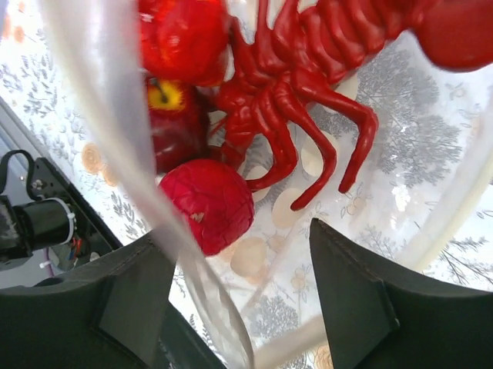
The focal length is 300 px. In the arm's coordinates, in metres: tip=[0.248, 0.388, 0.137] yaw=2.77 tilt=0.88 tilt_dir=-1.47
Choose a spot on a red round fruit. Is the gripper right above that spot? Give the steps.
Red round fruit: at (206, 190)
Going straight down, the gripper lands at: (314, 196)
Error right in the image ≈ -0.037 m
Error up in the image ≈ 0.013 m
Image right, in the arm's axes = (cos(yaw), sin(yaw)) = (cos(2.77), sin(2.77)) = (-0.932, 0.363)
Image up, in the arm's axes = (-sin(yaw), cos(yaw)) = (-0.363, -0.932)
Move = error right × image right + error up × image up = -0.037 × (-0.932, 0.363) + 0.013 × (-0.363, -0.932) = (0.030, -0.026) m
Goal = tip + move = (0.248, 0.388) + (0.030, -0.026) = (0.278, 0.362) m
Length of the move = √(0.030² + (-0.026)²) = 0.040 m
Lined up (within 0.02 m)? 0.040 ≥ 0.02, so no
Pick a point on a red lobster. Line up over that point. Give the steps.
Red lobster: at (295, 63)
Going straight down, the gripper lands at: (314, 196)
Error right in the image ≈ 0.015 m, after correcting for the viewing angle (in raw pixels, the point is left of the landing spot)
Error up in the image ≈ 0.082 m
Image right, in the arm's axes = (cos(yaw), sin(yaw)) = (cos(2.77), sin(2.77)) = (-0.932, 0.363)
Image up, in the arm's axes = (-sin(yaw), cos(yaw)) = (-0.363, -0.932)
Move = error right × image right + error up × image up = 0.015 × (-0.932, 0.363) + 0.082 × (-0.363, -0.932) = (-0.044, -0.071) m
Goal = tip + move = (0.248, 0.388) + (-0.044, -0.071) = (0.204, 0.317) m
Length of the move = √((-0.044)² + (-0.071)²) = 0.084 m
Lined up before the move (within 0.02 m)? 0.084 ≥ 0.02, so no
